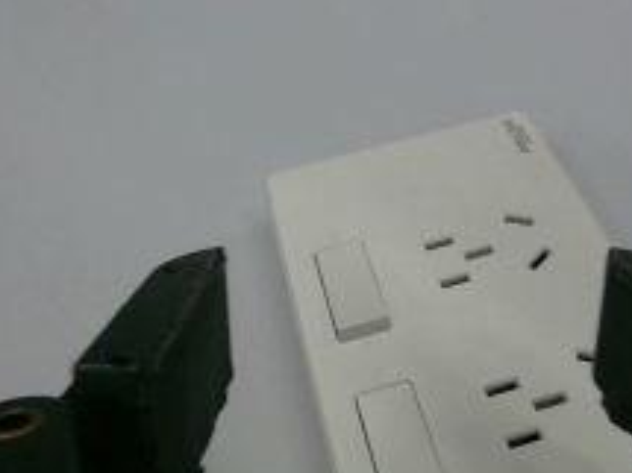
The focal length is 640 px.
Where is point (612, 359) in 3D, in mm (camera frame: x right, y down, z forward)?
(45, 19, 93)

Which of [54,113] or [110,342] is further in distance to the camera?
[54,113]

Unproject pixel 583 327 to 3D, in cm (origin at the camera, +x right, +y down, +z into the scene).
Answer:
(6.5, 2.2, 14.9)

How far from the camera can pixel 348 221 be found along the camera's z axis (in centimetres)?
18.1

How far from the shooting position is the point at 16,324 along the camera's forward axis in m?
0.21

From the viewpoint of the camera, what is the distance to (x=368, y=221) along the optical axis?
18.0 cm

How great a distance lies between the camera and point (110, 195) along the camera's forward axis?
236mm

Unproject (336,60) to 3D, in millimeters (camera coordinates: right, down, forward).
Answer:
(9, -73, 265)

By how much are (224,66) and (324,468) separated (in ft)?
0.58

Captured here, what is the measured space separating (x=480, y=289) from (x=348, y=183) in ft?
0.17

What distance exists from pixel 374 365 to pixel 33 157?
17.2 centimetres

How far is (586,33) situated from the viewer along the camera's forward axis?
253 millimetres

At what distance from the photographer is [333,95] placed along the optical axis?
25.2 centimetres

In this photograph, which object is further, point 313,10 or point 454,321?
point 313,10

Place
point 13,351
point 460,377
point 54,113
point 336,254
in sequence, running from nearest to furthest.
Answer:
1. point 460,377
2. point 336,254
3. point 13,351
4. point 54,113

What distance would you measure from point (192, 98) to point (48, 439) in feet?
0.70

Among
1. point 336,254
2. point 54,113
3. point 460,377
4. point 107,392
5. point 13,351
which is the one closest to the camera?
point 107,392

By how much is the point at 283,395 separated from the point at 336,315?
0.03 metres

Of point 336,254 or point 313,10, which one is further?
point 313,10

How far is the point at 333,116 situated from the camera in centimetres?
24.5

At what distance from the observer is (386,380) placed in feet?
0.49

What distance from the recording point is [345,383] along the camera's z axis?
0.495ft

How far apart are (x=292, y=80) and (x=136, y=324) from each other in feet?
0.65
